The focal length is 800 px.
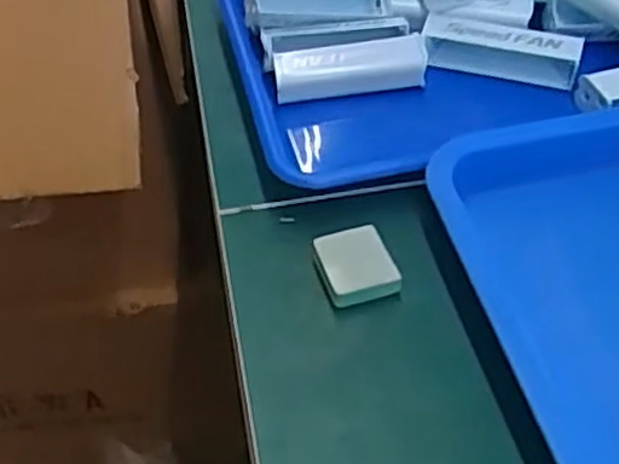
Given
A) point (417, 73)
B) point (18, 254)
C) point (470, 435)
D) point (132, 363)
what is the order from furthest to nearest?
point (132, 363) > point (18, 254) > point (417, 73) > point (470, 435)

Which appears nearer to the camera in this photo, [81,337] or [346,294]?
[346,294]

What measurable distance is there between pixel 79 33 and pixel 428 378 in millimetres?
313

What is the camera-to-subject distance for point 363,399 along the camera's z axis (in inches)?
16.16

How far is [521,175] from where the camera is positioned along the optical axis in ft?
1.62

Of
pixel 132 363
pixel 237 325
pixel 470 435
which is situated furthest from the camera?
pixel 132 363

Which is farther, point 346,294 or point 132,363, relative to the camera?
point 132,363

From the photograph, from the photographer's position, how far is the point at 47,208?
21.50 inches

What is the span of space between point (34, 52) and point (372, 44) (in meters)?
0.23

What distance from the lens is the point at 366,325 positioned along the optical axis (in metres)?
0.44

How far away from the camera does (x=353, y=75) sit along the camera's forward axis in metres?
0.54

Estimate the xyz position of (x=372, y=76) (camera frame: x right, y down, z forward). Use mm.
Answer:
(42, -105, 543)

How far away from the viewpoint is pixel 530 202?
19.60 inches

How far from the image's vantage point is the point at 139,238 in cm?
82.2

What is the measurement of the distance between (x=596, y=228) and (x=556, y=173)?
0.04 meters

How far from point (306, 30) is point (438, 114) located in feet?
0.36

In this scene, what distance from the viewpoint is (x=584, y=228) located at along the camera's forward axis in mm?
511

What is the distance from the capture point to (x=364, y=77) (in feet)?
1.78

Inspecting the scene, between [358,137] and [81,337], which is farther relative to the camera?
[81,337]

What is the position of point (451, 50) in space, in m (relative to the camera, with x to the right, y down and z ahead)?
(0.097, -0.127, 0.566)

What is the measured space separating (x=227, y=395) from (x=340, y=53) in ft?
1.78

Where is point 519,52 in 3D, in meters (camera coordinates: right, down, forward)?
(0.139, -0.122, 0.556)

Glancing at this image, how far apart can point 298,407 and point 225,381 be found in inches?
21.78
